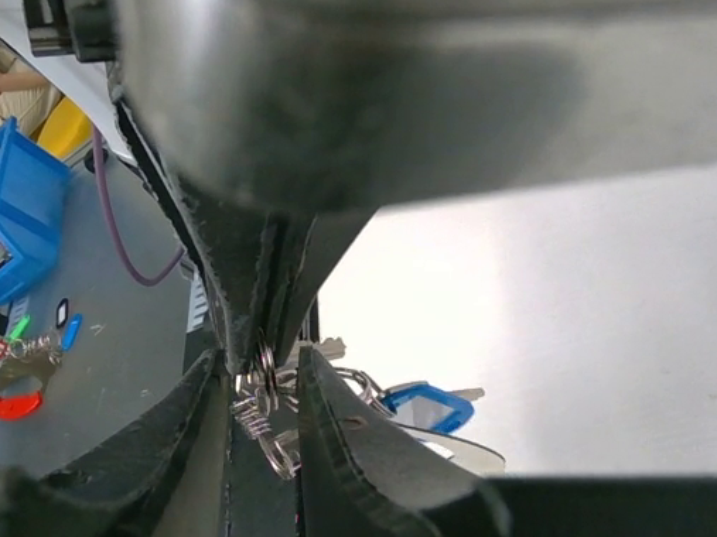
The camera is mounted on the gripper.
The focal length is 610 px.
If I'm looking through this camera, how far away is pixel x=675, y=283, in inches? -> 14.0 in
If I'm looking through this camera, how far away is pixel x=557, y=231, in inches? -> 16.0 in
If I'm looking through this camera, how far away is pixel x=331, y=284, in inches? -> 19.2 in
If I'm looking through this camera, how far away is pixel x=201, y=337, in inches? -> 21.5 in
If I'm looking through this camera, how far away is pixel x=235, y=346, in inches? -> 5.8 in
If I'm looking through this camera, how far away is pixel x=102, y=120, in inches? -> 17.4 in
